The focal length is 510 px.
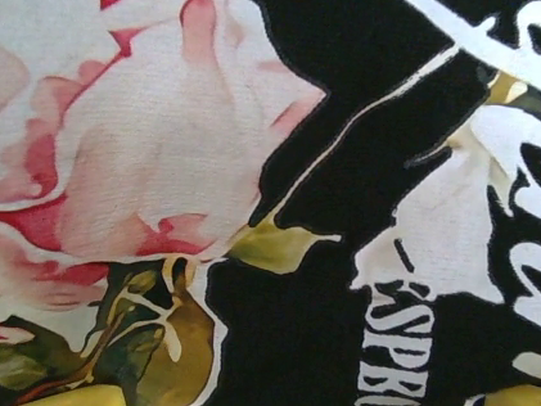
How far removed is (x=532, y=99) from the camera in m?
0.061

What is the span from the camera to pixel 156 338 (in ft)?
0.266

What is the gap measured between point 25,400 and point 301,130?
0.063 metres

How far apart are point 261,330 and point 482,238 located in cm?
3.6

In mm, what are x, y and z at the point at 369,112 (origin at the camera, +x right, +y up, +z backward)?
(12, 11, -63)

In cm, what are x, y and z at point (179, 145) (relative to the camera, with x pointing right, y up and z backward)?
(-1.1, 0.7, -6.5)

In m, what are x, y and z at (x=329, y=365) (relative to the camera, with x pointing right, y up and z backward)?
(0.010, -0.027, -0.082)

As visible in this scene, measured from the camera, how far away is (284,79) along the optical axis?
62 millimetres

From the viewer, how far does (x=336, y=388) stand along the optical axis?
0.280 feet

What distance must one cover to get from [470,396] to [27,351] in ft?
0.244

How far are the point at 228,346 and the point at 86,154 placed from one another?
3.7cm

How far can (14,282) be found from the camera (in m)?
0.073

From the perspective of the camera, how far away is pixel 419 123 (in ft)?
0.208

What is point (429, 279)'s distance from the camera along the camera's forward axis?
0.239 ft

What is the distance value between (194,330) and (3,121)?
0.132 ft

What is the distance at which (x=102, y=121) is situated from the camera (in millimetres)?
63

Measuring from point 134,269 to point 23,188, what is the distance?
0.063ft

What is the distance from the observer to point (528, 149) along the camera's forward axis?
0.064 metres
